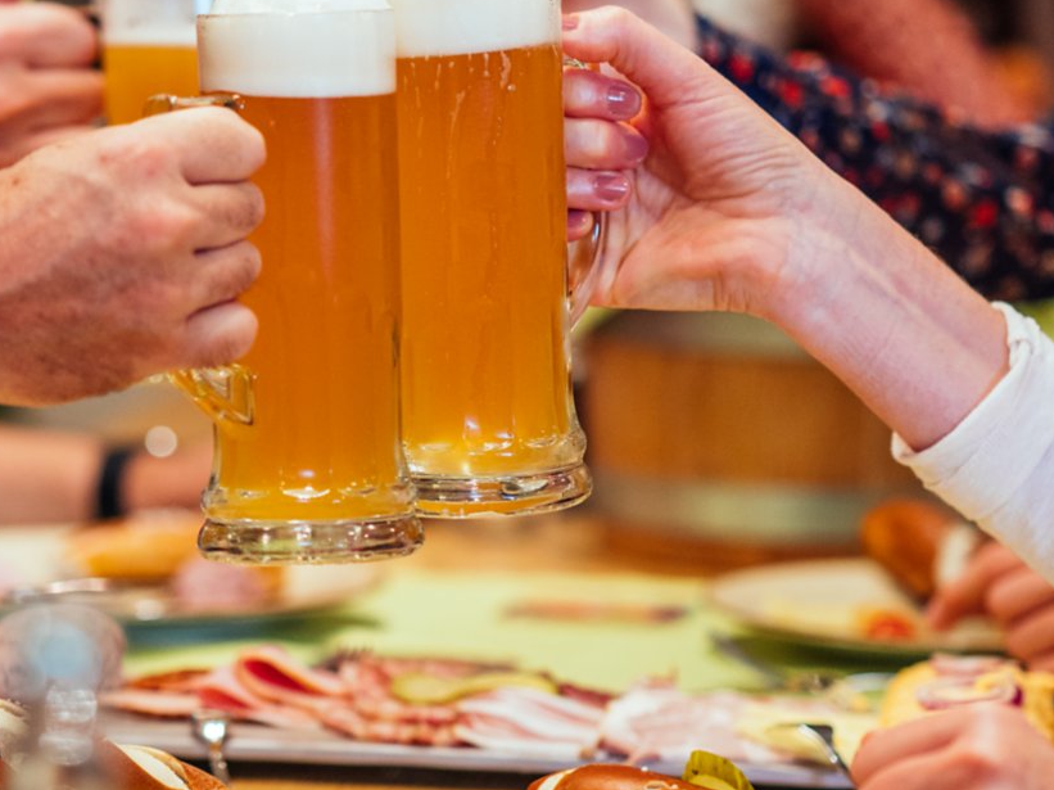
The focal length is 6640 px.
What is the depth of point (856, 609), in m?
2.723
